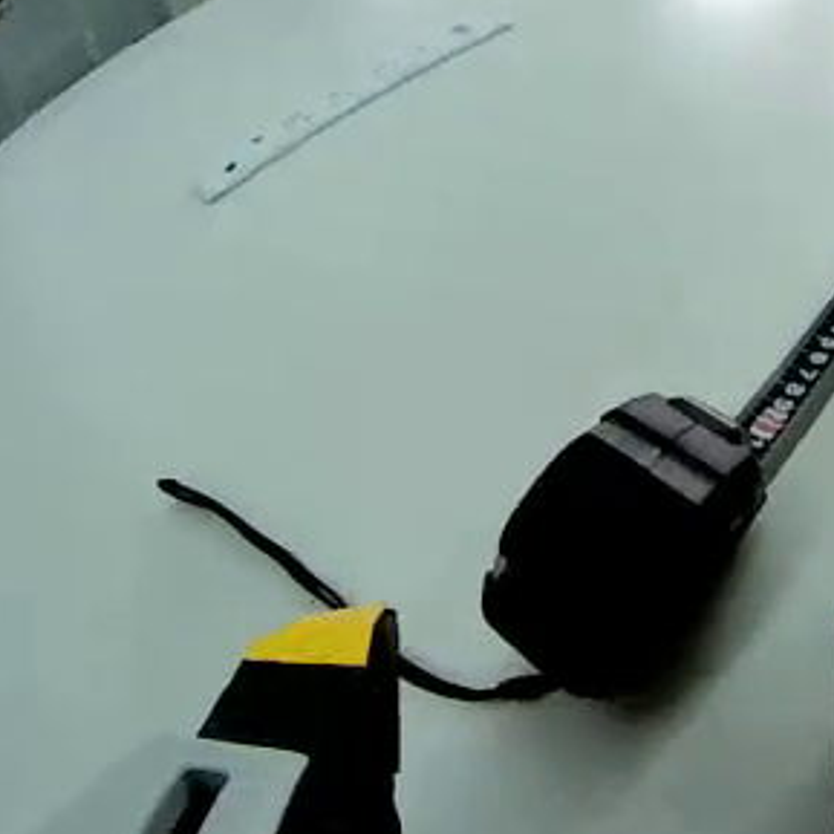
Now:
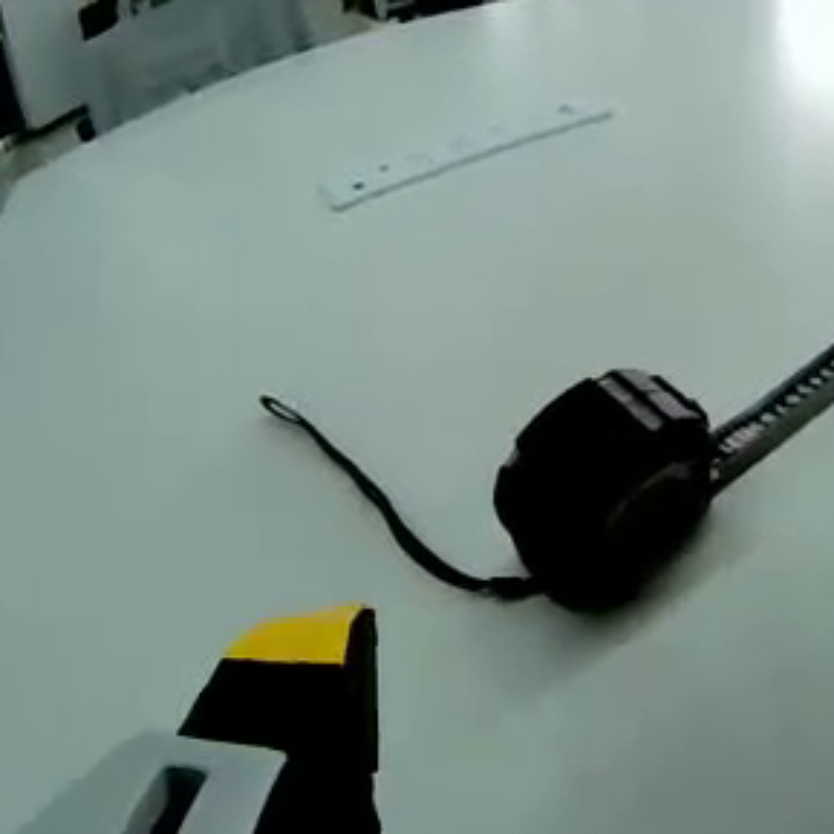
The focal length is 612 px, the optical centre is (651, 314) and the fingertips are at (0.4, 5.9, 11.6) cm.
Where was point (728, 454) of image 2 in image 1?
[762, 450]
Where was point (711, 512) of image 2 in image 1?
[753, 530]
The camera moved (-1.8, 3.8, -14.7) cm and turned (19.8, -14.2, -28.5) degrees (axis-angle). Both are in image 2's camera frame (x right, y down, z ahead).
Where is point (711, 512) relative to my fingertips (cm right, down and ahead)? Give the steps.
Match in image 1: (753, 530)
Lens distortion: small
Corrected for the turn = (753, 530) rotated by (-19.8, 14.2, 28.5) degrees = (740, 905)
Disparity in y = 905 - 512 = 393 px
Pixels from centre = 905 - 314 = 591 px
Depth = (focal length * move down - pixels from centre * move ahead) / disparity = (612 * 3.8 - 591 * (-14.7)) / 393 = (2325.6 - (-8687.7)) / 393 = 11013.3 / 393 = 28.0 cm
Right of the camera ~ 2.8 cm
Down from the camera ~ 9.4 cm
Offset = (right, down, depth) - fingertips = (2.8, 9.4, 28.0) - (0.4, 5.9, 11.6) = (2.4, 3.5, 16.4) cm
Between the fingers? no
